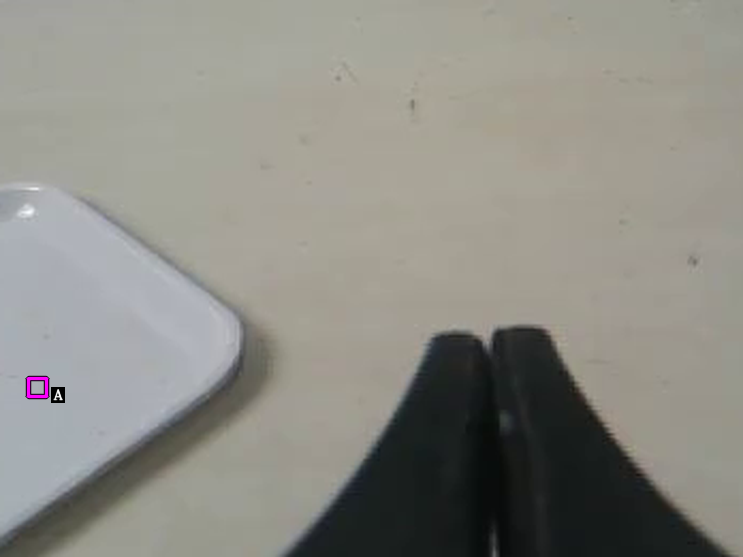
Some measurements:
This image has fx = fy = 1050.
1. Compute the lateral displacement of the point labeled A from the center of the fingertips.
15.9 centimeters to the left
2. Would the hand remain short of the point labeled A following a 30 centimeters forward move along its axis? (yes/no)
No
